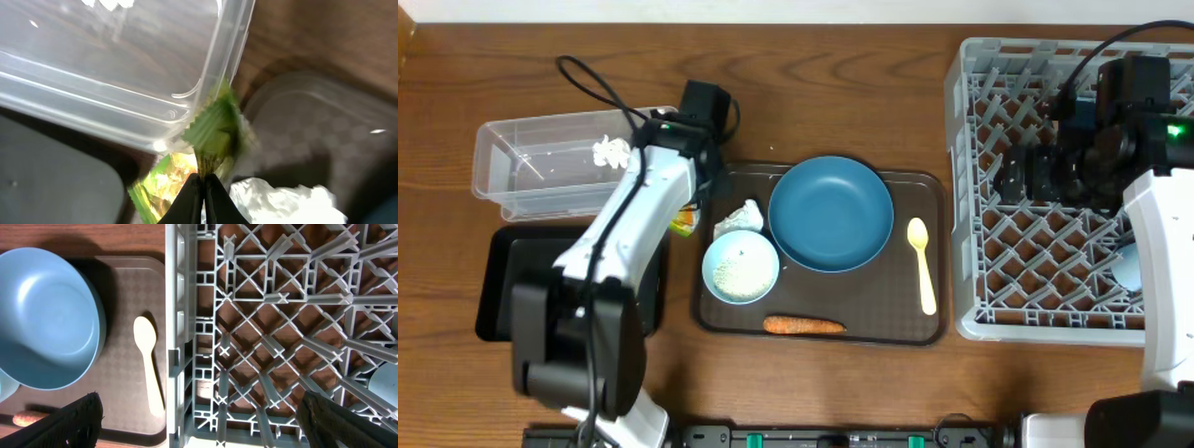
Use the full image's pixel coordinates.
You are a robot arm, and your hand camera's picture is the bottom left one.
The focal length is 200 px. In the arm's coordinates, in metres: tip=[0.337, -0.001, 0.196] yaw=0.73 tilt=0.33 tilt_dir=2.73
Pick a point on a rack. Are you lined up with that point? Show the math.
Rack: pixel (279, 316)
Spot straight below the gripper: (217, 343)
Gap right in the image ≈ 0.084 m
Gap up in the image ≈ 0.037 m
Image right, in the arm's axes = (cos(yaw), sin(yaw)) = (cos(0.73), sin(0.73)) = (0.745, 0.667)
Image up, in the arm's axes = (-sin(yaw), cos(yaw)) = (-0.667, 0.745)
Move = gap right × image right + gap up × image up = 0.084 × (0.745, 0.667) + 0.037 × (-0.667, 0.745) = (0.038, 0.084) m
Goal = tip + move = (0.337, -0.001) + (0.038, 0.084) = (0.375, 0.083) m
Length of the move = √(0.038² + 0.084²) = 0.092 m
Lined up (within 0.02 m)? 0.092 ≥ 0.02, so no
